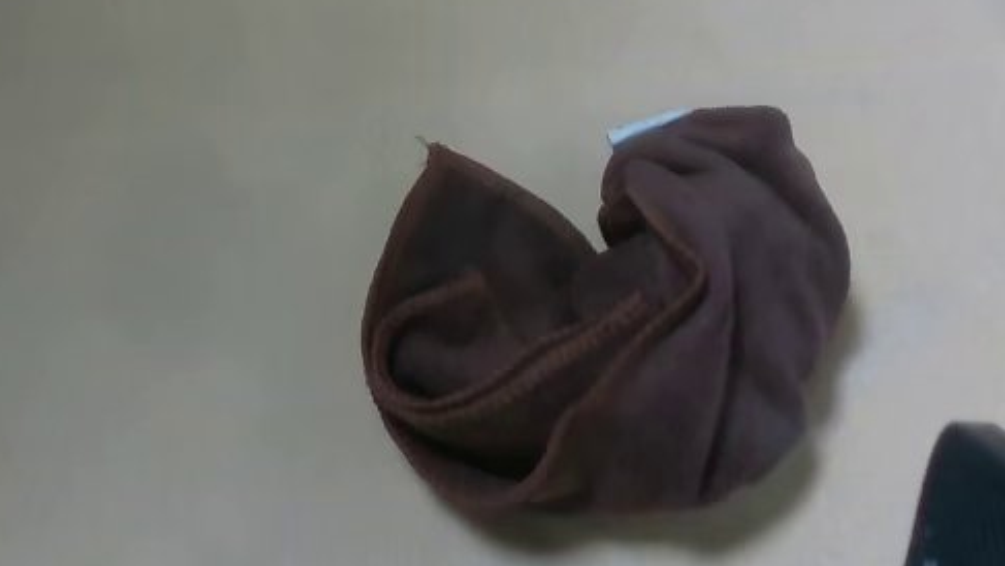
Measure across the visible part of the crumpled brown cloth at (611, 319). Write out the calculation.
Real size ≈ 14.1 cm
Opposite edges: (361, 352), (848, 288)
Apparent size = √((848 - 361)² + (352 - 288)²) = 491 px
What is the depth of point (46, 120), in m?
0.433
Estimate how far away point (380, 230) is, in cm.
40.9
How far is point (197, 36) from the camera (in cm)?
45.1
